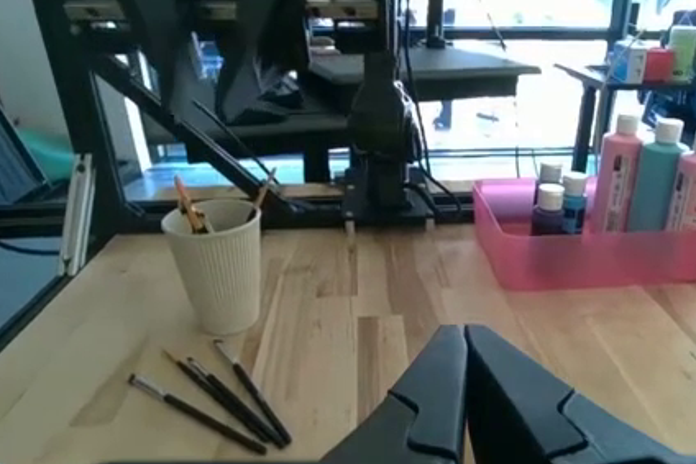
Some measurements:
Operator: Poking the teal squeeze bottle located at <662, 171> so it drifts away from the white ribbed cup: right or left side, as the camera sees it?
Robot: left
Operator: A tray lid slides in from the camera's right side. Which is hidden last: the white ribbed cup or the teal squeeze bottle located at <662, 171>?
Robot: the white ribbed cup
